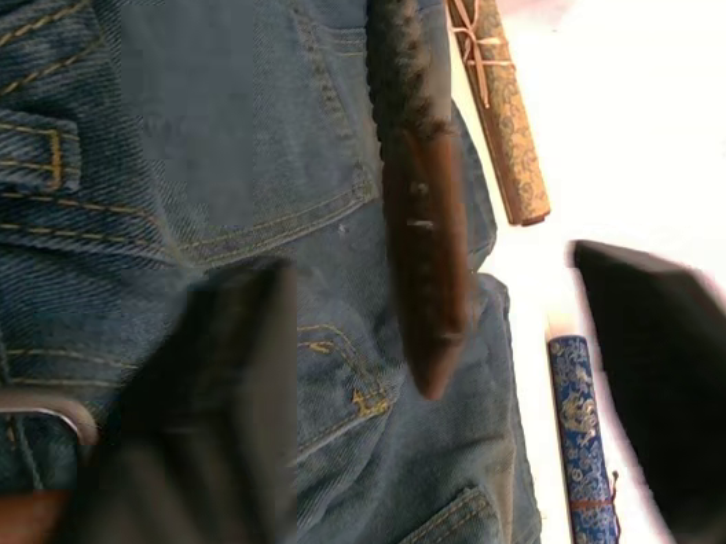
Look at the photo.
viewer distance to the spot at pixel column 228, row 334 (millimeters):
70
the spot at pixel column 406, row 437 camera distance (millimeters):
256
the spot at pixel column 288, row 219 z distance from camera (millimeters):
229
